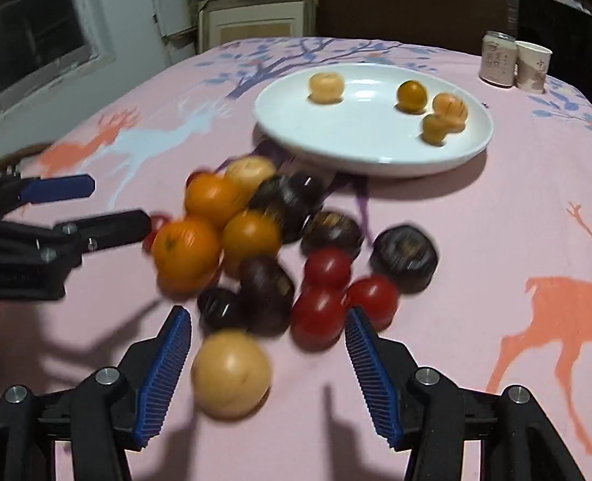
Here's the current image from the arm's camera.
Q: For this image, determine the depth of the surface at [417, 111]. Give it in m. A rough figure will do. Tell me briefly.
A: The camera is 0.36 m from the surface at [417, 111].
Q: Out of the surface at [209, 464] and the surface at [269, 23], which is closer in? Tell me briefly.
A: The surface at [209, 464], I think.
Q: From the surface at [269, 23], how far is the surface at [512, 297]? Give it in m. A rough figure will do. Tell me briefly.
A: roughly 1.55 m
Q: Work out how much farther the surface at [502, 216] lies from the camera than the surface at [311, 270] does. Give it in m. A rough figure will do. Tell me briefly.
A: Just about 0.05 m.
